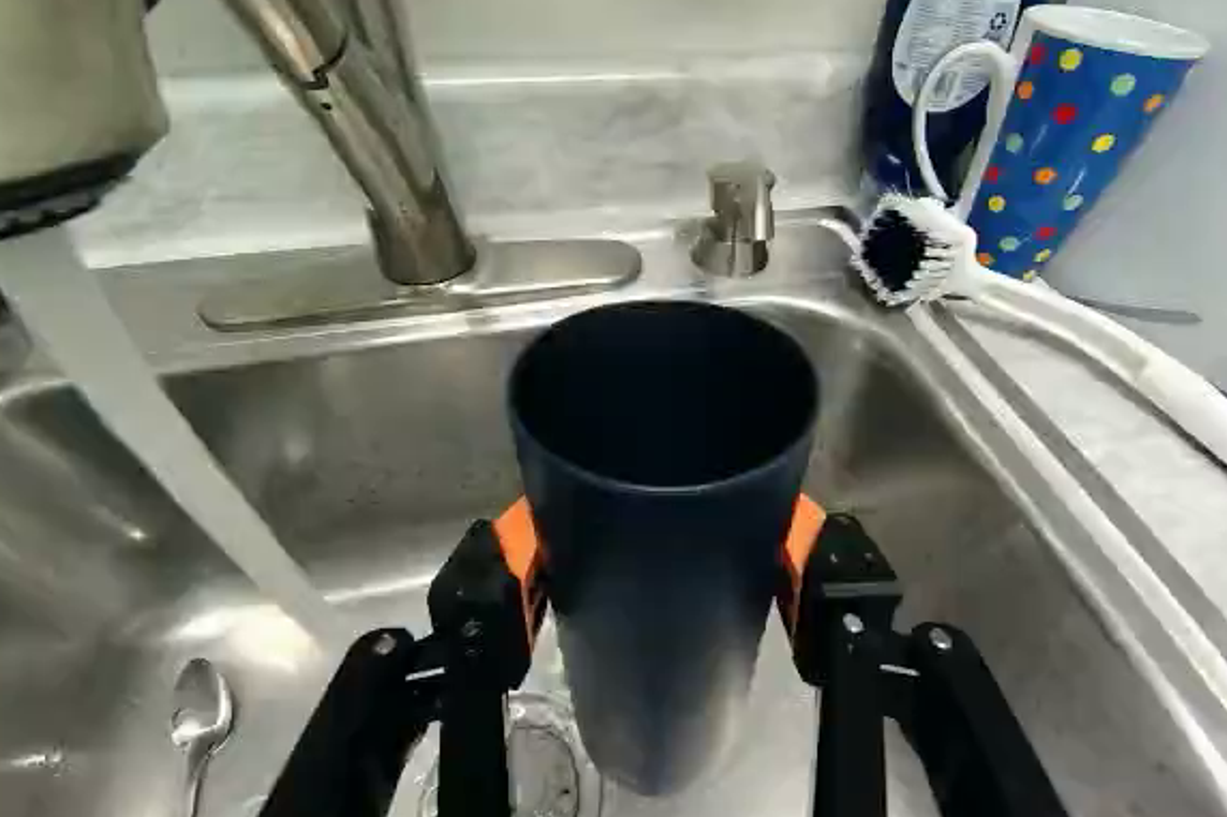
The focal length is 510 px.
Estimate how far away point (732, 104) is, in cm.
36.6
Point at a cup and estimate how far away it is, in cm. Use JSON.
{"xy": [1088, 80], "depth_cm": 24.9}
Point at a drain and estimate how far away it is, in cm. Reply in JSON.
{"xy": [558, 790], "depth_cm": 32.7}
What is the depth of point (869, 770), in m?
0.092
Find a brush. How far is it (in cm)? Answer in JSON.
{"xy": [917, 254], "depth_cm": 29.7}
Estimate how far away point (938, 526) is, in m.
0.290
